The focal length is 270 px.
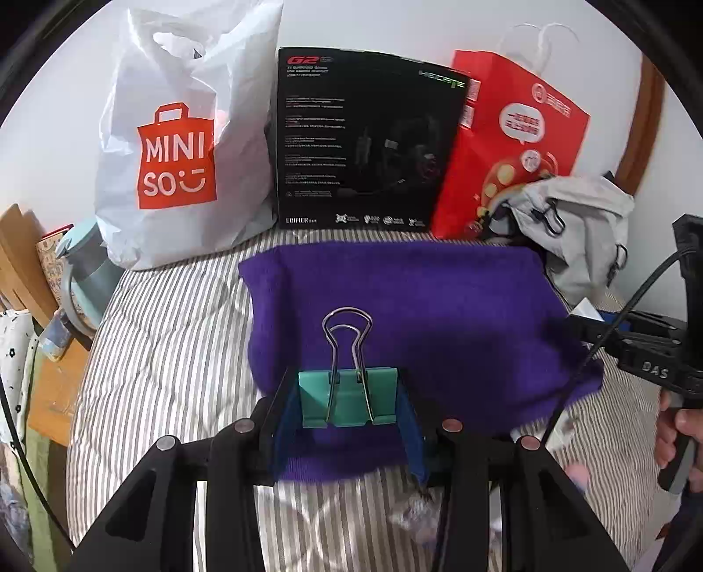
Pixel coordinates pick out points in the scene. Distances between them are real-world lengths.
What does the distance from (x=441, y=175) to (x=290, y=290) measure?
233mm

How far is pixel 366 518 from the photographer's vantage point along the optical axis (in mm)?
145

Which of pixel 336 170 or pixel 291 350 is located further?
pixel 336 170

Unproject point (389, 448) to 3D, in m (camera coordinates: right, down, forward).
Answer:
(0.030, 0.100, 0.169)

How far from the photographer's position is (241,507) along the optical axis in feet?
0.144

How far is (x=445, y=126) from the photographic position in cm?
24.5

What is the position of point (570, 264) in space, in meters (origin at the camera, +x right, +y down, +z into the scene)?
(0.289, -0.053, 0.258)

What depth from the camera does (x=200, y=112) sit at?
0.160 metres

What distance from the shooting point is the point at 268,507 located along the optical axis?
14.4cm

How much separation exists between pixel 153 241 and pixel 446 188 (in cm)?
35.8

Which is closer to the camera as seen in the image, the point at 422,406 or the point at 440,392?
the point at 422,406

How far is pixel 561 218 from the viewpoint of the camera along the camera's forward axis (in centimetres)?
24.3

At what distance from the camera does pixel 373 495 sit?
0.514 feet

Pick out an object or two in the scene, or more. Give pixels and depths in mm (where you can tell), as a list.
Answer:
- green binder clip (349, 398): 104 mm
- pale blue kettle (84, 273)
- closed black headset box (365, 141): 257 mm
- white plastic shopping bag (185, 132): 163 mm
- grey-and-white striped sheet (176, 335): 226 mm
- red paper bag (510, 145): 242 mm

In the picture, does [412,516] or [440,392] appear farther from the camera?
[440,392]

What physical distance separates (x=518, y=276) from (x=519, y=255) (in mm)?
28

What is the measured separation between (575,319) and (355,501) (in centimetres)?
21.6

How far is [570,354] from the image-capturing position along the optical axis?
227mm
